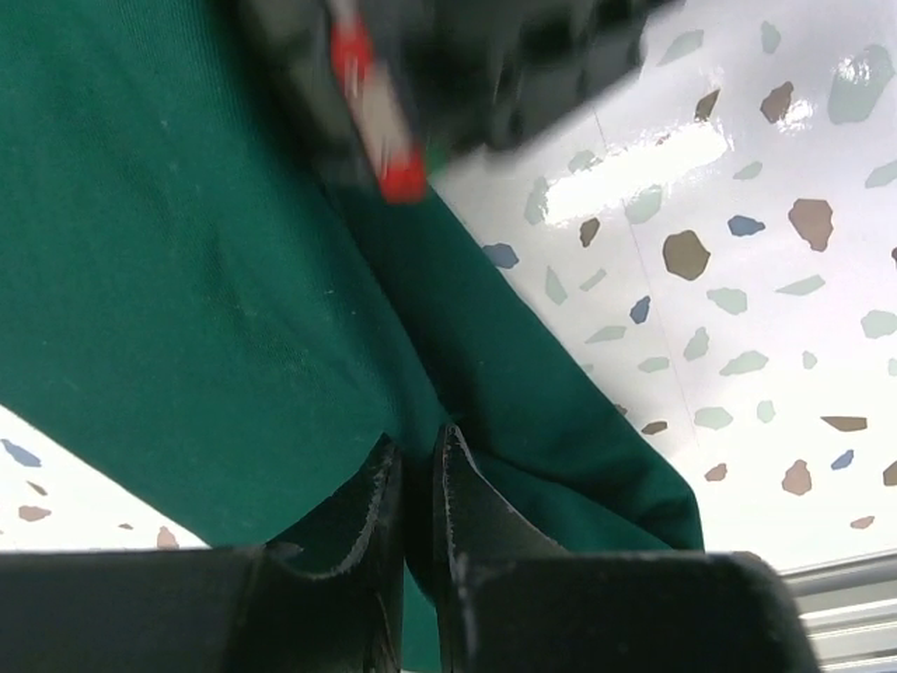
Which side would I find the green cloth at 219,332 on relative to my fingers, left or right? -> Left
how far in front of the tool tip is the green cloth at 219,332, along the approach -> 0.051 m
